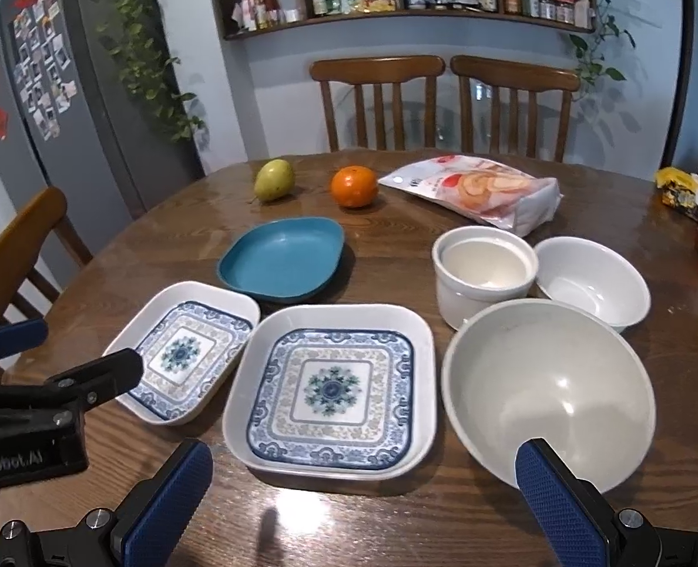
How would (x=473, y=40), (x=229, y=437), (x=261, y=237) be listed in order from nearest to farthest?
(x=229, y=437)
(x=261, y=237)
(x=473, y=40)

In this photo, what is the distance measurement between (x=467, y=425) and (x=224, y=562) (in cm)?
17.8

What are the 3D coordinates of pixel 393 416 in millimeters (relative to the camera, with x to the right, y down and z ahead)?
(31, 92, 239)

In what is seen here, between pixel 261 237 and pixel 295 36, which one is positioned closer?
pixel 261 237

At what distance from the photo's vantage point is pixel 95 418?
0.267m

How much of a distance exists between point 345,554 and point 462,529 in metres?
0.073

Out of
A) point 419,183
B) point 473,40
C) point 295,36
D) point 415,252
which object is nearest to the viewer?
point 415,252

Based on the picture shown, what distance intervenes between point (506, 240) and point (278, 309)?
0.218 m

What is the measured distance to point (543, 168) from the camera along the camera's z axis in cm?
54.4

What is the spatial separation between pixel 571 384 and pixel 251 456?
236 millimetres

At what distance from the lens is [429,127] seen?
43.78 inches

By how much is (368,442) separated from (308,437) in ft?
0.140

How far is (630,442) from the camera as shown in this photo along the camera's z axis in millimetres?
152

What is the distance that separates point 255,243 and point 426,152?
1.182 feet

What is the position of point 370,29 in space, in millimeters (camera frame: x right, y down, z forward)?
(65, -958, 1112)

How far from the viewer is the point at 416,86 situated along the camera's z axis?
1.148 m

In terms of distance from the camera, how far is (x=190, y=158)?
1409 mm

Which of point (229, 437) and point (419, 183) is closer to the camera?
point (229, 437)

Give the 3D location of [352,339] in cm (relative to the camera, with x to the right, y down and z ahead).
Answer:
(0.3, 4.6, 29.8)

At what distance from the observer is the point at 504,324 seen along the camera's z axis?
23.3 cm

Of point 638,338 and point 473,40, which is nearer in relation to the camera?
point 638,338

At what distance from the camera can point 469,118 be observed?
1.065 meters

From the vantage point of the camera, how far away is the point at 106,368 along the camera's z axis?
12.4 cm
